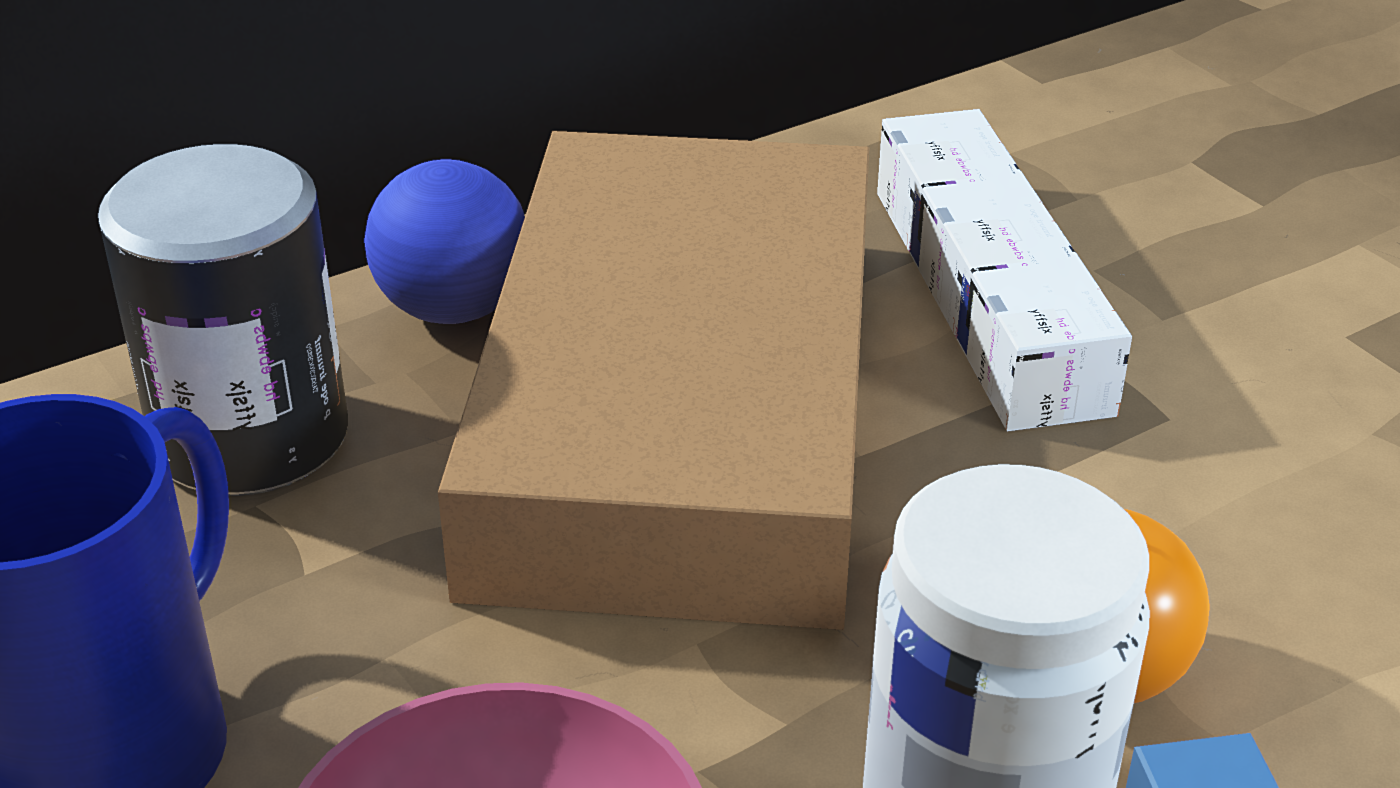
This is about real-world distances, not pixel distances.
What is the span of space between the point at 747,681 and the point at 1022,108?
412mm

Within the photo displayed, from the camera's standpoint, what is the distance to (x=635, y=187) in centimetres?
76.8

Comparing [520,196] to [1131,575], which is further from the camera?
[520,196]

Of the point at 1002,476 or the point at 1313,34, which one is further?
the point at 1313,34

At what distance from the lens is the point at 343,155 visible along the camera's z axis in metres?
1.15

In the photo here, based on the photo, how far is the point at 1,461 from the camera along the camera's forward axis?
1.841 feet

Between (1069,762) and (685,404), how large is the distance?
232 mm

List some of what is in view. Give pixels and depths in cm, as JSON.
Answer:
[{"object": "jar", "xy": [1007, 635], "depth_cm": 43.7}, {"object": "ball", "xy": [443, 240], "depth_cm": 73.5}]

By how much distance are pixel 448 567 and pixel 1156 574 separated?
0.23m

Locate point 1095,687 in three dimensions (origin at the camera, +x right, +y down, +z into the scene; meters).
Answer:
(0.094, 0.070, 0.448)

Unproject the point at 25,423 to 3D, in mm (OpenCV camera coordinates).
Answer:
(-200, 9, 558)

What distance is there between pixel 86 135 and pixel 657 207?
0.44 meters

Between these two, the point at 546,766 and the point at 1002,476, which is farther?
the point at 546,766

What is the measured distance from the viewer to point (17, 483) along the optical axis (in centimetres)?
56.8

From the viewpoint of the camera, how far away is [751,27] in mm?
1269

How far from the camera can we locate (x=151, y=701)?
54.6 cm

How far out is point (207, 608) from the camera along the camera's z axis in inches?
25.45

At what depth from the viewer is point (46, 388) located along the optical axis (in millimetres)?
745
